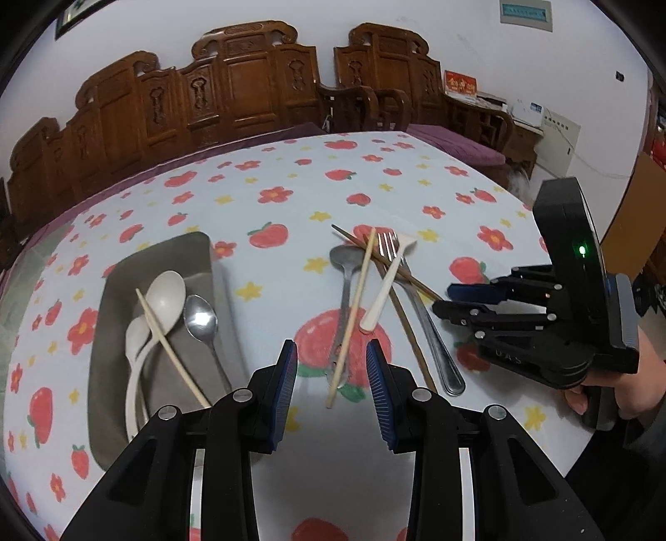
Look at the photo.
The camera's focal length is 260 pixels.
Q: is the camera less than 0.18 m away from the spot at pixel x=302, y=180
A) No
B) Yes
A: A
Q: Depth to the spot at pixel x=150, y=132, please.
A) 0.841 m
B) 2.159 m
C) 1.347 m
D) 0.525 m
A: A
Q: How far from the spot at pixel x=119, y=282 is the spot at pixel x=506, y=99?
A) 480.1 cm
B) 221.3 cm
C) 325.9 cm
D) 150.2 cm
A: B
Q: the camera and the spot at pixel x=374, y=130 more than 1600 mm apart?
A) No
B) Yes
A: A
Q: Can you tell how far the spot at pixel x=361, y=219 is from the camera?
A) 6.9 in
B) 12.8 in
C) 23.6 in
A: B
